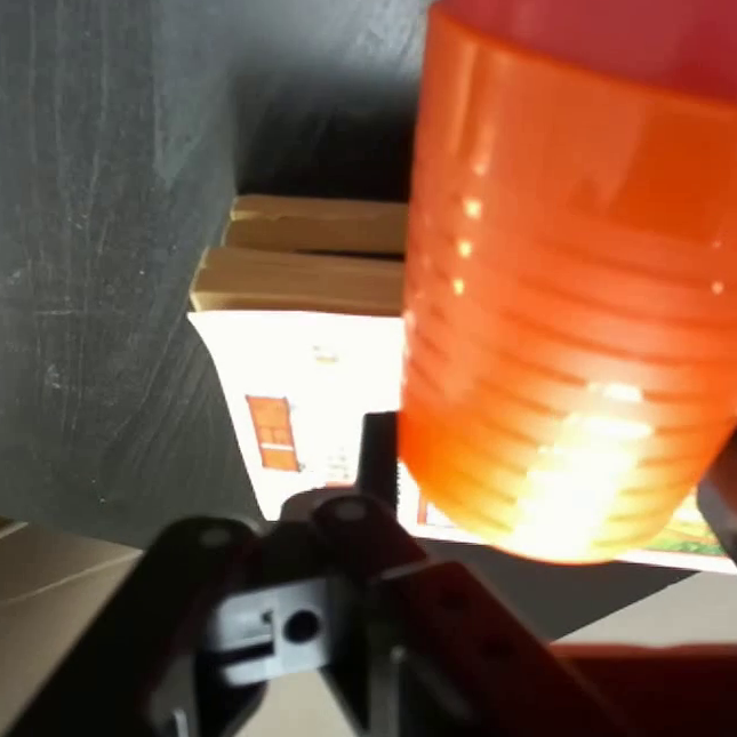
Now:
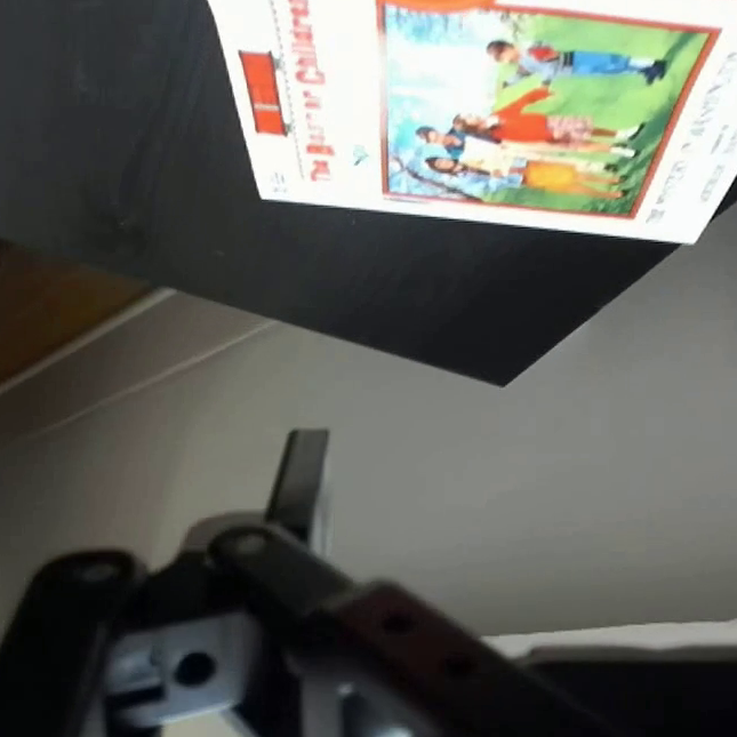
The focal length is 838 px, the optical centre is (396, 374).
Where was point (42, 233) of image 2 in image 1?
[11, 502]
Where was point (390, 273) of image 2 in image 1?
hidden
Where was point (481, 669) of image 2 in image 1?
on the gripper
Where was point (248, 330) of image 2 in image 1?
hidden
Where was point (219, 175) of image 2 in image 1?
[218, 458]
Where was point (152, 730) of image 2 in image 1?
on the gripper
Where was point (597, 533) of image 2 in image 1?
out of view
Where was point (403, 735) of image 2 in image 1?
on the gripper
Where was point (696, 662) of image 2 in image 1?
on the gripper
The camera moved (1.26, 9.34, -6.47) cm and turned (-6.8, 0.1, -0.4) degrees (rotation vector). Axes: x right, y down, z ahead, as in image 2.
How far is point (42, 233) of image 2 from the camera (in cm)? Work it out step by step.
In image 1: (11, 502)
Lens distortion: small
With the camera's turn undone = (11, 502) rotated by (6.8, -0.1, 0.4) degrees = (13, 399)
Shift in y = 399 − 233 = 166 px
Pixels from centre = 399 − 374 = 25 px
Depth = (focal length × move down − pixels from centre × move ahead) ÷ shift = (838 × 9.34 − 25 × (-6.47)) ÷ 166 = (7826.92 − (-161.75)) ÷ 166 = 7988.67 ÷ 166 = 48.1 cm
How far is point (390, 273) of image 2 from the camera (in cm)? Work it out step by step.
In image 1: hidden, so can't triangulate
Estimated depth ≈ 48.7 cm
